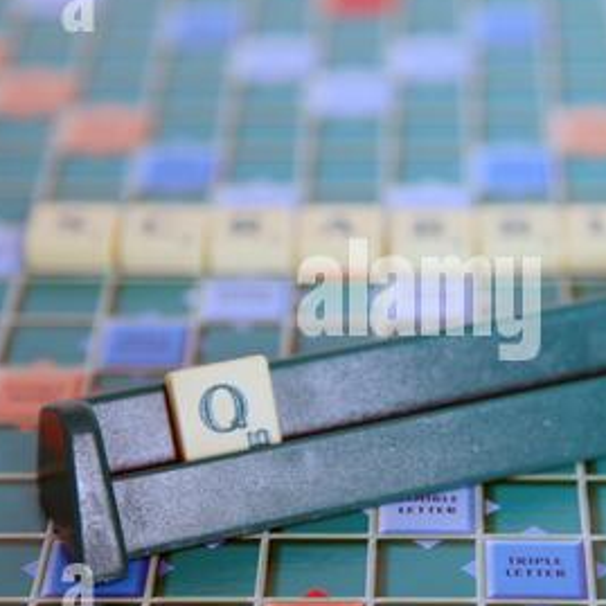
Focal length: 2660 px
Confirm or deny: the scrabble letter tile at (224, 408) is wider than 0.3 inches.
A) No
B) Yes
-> B) Yes
